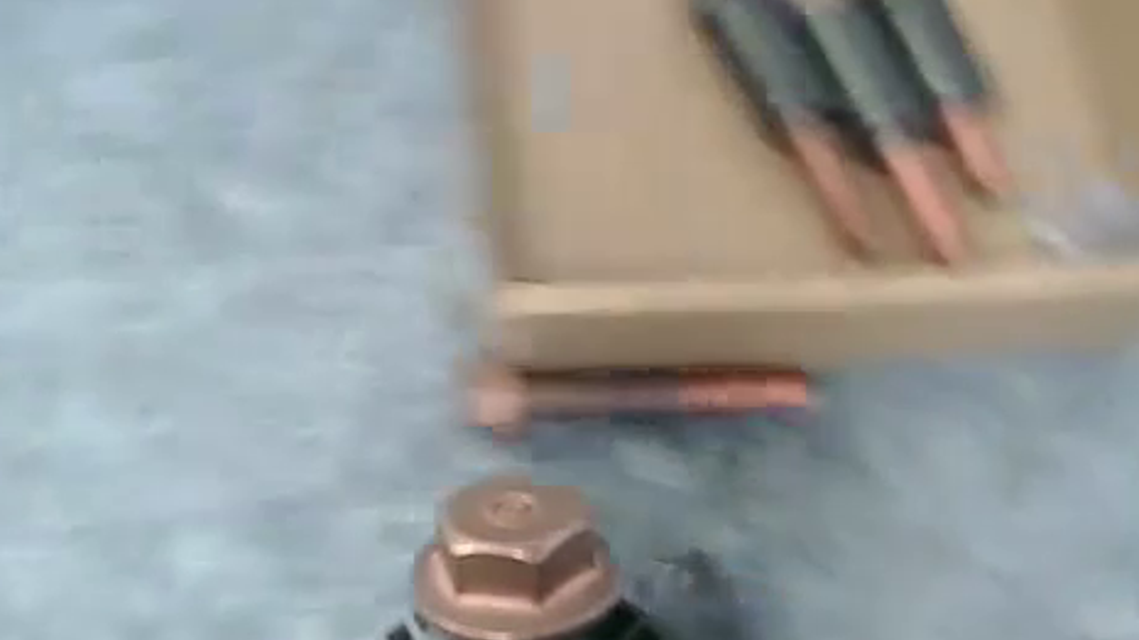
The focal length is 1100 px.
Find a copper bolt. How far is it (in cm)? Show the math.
Location: (508, 398)
Edge pixels: (469, 397), (814, 406)
Apparent size = √((814 - 469)² + (406 - 397)²) = 345 px
True size ≈ 7.5 cm
Depth = focal length × true size / apparent size = 1100 × 7.5 / 345 = 23.9 cm
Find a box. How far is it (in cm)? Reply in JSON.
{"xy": [655, 239], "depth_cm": 25.4}
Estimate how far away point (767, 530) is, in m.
0.234
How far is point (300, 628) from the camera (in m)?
0.222
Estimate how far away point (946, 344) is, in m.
0.236
